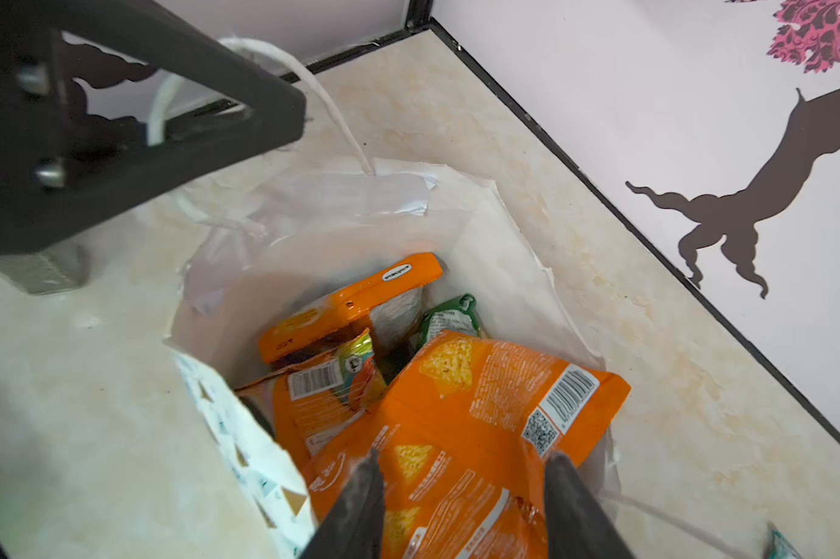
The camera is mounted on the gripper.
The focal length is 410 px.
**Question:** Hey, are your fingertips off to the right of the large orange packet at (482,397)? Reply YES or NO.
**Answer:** NO.

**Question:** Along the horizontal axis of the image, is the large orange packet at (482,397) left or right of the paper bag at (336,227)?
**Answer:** Right.

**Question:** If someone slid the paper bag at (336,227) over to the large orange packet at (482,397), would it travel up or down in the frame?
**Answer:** Down.

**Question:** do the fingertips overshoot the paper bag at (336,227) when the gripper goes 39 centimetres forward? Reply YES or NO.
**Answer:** YES.

